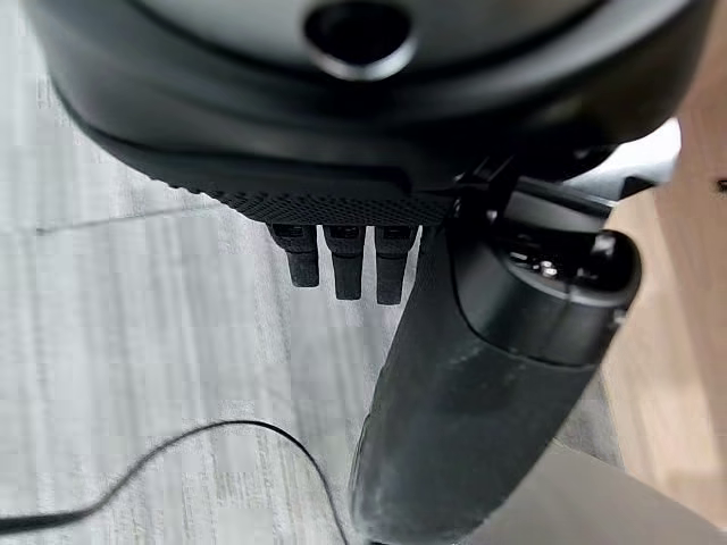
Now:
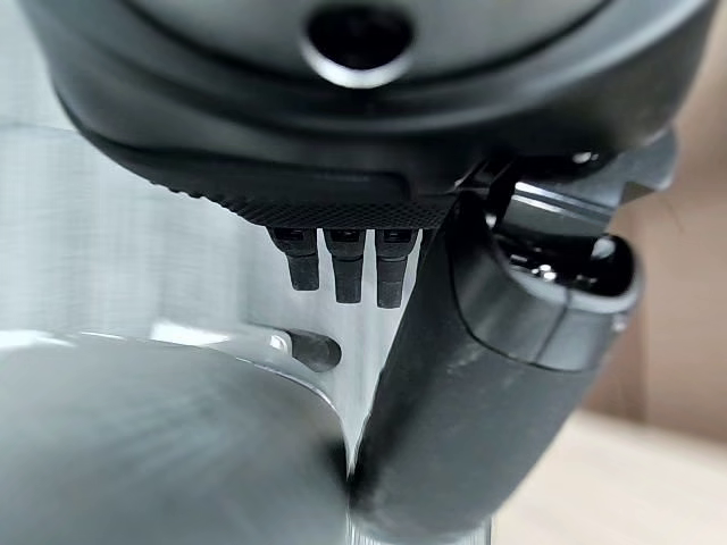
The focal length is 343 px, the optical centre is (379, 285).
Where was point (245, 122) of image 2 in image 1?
on the gripper
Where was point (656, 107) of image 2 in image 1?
on the gripper
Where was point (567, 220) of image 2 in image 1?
on the gripper
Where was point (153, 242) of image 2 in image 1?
[214, 320]
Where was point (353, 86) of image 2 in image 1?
moved
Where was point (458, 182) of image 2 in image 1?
on the gripper
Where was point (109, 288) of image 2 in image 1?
[182, 379]
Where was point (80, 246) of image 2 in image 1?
[149, 340]
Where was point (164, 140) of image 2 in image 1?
on the gripper
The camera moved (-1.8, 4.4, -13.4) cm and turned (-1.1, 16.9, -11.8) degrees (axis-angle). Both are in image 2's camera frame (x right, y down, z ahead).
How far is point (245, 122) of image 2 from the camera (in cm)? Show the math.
Same point in image 1: it moves with the camera, so can't triangulate
Depth by eye ≈ 5.0 cm
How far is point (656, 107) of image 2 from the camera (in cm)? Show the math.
Same point in image 1: it moves with the camera, so can't triangulate
Depth by eye ≈ 4.5 cm
